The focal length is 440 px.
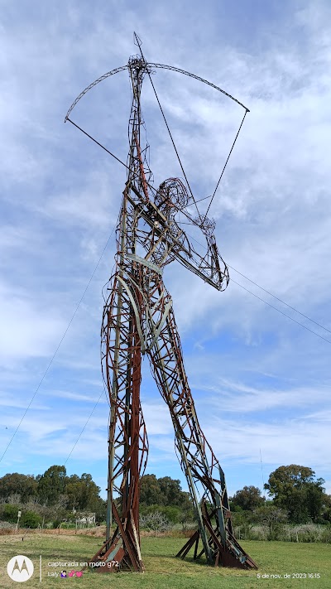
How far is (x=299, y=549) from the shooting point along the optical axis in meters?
21.4

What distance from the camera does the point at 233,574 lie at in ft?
37.8

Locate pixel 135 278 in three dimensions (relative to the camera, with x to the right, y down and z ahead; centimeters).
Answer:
(-95, -49, 1384)

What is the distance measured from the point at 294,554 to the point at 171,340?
11462 mm

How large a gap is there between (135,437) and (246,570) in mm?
4875

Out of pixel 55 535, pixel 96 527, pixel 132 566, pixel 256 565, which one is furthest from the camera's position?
pixel 96 527

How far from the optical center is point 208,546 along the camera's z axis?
1336cm

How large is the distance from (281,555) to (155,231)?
44.7 ft

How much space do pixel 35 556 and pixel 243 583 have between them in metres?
6.46

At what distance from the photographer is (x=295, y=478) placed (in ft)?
173

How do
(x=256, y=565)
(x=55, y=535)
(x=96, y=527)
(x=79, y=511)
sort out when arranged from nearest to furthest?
1. (x=256, y=565)
2. (x=55, y=535)
3. (x=96, y=527)
4. (x=79, y=511)

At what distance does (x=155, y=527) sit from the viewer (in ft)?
99.3

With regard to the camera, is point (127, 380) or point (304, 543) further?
point (304, 543)

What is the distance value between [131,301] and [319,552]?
15.9 metres

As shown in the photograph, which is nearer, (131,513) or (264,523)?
(131,513)

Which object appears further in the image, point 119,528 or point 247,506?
point 247,506

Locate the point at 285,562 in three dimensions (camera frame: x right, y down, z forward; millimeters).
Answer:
(4097, 9096, 14969)

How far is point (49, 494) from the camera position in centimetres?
5288

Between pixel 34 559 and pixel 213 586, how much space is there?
5.52m

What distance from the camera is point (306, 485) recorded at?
5000 centimetres

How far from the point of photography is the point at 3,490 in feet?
192

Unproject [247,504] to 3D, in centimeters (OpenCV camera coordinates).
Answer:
(998, 2538, 5331)

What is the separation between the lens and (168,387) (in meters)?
13.9
